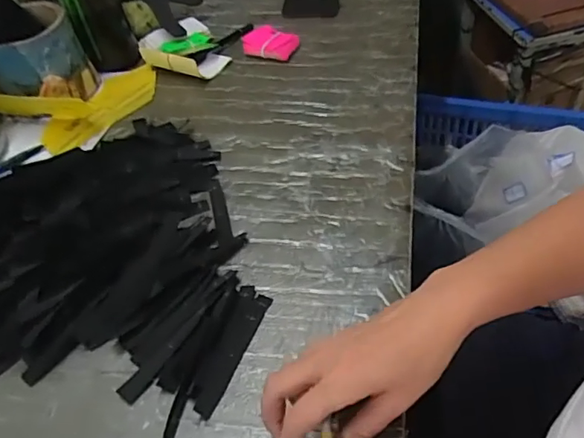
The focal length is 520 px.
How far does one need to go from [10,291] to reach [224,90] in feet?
1.108

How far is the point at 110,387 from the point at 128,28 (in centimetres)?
52.5

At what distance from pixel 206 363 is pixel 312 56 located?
445mm

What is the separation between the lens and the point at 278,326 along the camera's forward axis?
0.440 m

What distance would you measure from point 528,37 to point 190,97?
2.625 ft

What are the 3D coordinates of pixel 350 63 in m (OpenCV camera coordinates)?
(0.082, -0.213, 0.682)

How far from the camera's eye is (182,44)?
70.4cm

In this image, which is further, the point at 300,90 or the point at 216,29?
the point at 216,29

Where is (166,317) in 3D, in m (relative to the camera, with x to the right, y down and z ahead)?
(-0.102, 0.080, 0.454)

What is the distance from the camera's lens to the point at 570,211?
366 mm

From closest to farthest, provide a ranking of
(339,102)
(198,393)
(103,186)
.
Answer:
(198,393)
(103,186)
(339,102)

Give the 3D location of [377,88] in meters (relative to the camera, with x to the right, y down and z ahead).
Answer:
(0.110, -0.167, 0.635)

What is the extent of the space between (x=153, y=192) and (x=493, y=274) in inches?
13.40

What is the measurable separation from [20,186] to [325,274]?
329 mm

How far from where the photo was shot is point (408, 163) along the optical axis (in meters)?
0.538

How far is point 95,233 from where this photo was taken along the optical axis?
19.79 inches

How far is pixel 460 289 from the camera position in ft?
1.143

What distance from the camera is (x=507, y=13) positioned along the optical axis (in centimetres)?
111.3

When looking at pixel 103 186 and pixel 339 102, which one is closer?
pixel 103 186

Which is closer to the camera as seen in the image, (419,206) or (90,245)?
(90,245)

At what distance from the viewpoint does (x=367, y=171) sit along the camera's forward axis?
54.3cm

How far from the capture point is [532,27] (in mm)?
1066

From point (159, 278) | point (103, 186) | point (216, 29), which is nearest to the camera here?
point (159, 278)
